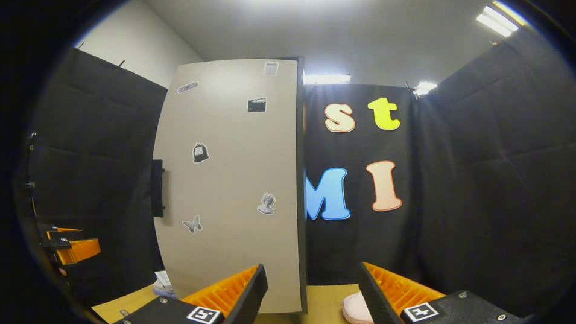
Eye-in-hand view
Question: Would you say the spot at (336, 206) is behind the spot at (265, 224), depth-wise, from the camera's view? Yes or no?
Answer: yes

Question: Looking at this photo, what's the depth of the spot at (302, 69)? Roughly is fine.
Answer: The depth is 44 centimeters.

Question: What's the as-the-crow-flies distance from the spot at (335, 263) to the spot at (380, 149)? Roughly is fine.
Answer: Around 68 centimeters.

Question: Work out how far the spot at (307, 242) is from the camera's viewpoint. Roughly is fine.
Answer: Roughly 82 centimeters from the viewpoint.

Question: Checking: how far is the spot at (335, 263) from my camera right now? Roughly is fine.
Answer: 76 centimeters or so.

